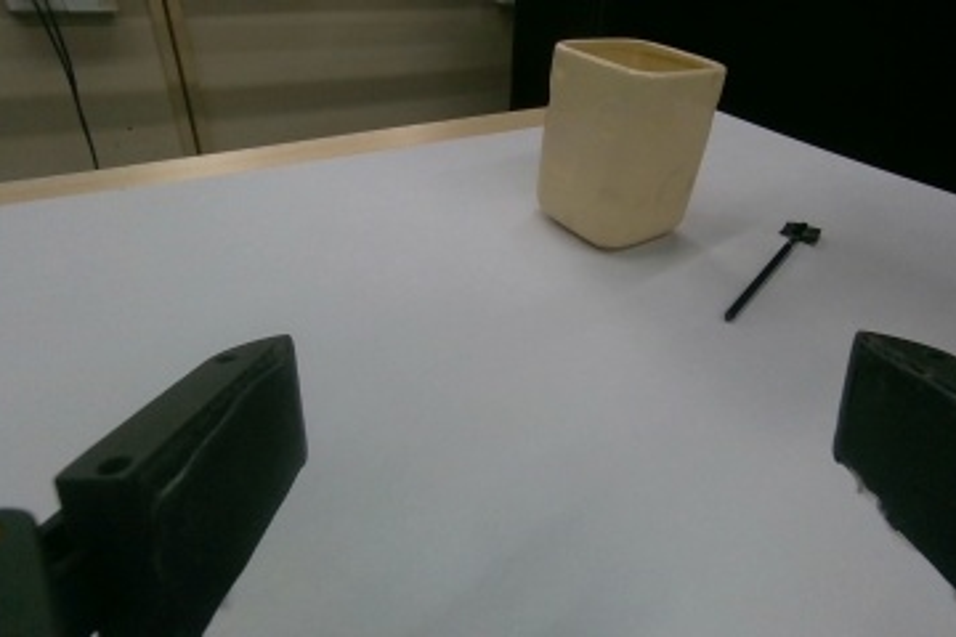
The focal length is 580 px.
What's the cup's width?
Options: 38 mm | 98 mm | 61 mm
98 mm
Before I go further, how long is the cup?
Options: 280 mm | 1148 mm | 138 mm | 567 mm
138 mm
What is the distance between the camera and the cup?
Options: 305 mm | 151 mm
305 mm
